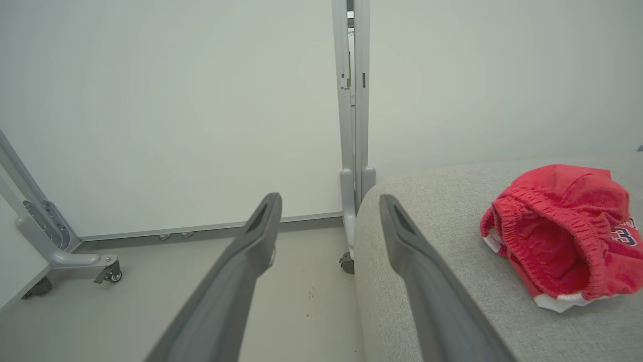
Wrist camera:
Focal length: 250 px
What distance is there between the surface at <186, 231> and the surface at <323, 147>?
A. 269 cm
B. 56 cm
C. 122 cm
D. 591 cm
B
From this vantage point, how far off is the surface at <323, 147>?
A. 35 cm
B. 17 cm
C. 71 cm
C
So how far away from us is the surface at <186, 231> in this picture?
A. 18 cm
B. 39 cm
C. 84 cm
C
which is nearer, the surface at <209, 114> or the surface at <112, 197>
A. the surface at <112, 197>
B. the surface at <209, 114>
B
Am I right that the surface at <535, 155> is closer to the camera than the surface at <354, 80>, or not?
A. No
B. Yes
A
